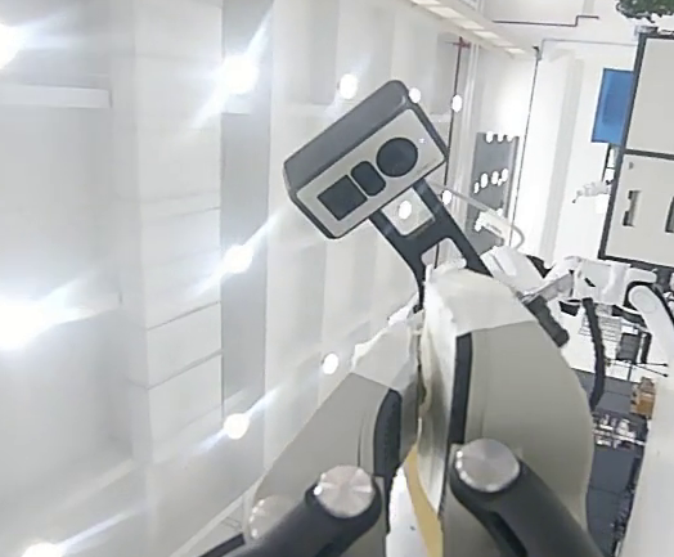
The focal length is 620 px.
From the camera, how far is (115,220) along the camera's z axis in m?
3.972

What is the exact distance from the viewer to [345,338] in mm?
7001

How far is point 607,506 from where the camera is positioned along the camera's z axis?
4.885 m

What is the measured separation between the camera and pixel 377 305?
24.720 ft
